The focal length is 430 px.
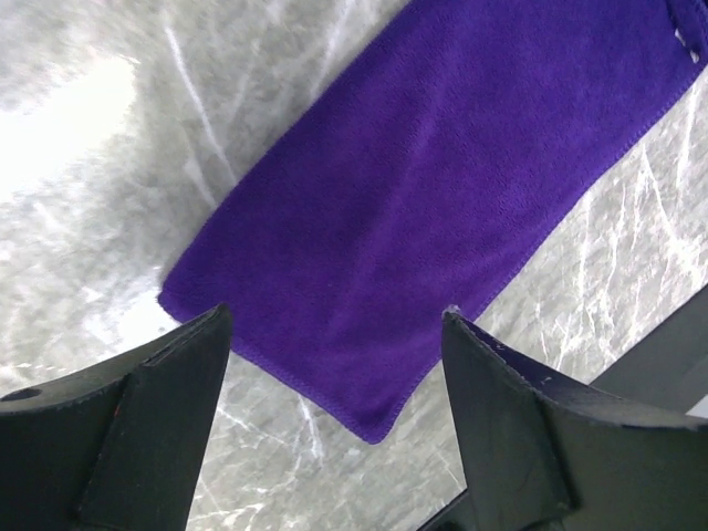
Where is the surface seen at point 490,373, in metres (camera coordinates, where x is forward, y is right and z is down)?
(0.097, 0.031, 0.023)

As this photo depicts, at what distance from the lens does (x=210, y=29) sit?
0.167 m

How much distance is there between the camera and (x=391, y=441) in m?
0.276

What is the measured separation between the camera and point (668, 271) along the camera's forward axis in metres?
0.318

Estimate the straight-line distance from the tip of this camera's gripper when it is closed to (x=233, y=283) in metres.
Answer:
0.067

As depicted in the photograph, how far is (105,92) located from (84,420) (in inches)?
5.47

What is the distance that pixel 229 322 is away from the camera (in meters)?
0.149

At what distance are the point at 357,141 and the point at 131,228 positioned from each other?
0.105 meters

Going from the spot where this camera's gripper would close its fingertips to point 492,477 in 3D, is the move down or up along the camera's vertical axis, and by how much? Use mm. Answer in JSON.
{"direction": "down", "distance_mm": 28}

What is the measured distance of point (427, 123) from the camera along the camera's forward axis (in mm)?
204

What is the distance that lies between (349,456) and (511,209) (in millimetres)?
177

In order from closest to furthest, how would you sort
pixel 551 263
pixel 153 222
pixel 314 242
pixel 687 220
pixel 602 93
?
pixel 153 222, pixel 314 242, pixel 602 93, pixel 551 263, pixel 687 220

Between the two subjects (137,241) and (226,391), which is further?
(226,391)

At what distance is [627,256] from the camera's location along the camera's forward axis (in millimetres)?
296

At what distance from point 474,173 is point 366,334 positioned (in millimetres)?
101

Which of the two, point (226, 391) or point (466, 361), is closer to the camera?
point (466, 361)

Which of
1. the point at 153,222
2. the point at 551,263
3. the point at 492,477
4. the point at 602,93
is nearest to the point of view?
the point at 492,477

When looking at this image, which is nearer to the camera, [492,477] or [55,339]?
[492,477]

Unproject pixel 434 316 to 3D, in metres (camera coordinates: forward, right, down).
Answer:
(0.245, 0.046, 0.027)

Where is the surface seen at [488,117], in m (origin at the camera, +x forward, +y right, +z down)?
(0.215, 0.068, -0.075)

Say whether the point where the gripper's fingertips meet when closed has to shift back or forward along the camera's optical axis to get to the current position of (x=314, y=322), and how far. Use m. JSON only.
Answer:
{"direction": "forward", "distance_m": 0.068}

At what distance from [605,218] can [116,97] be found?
0.279m

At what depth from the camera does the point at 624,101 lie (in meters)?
0.241

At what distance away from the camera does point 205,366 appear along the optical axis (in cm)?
12.3

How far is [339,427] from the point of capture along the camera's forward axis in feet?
0.844

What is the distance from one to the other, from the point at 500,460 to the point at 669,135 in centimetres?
27.9

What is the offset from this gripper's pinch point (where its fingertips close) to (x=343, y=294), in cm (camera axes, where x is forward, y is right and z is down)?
(6.9, 0.1, -0.4)
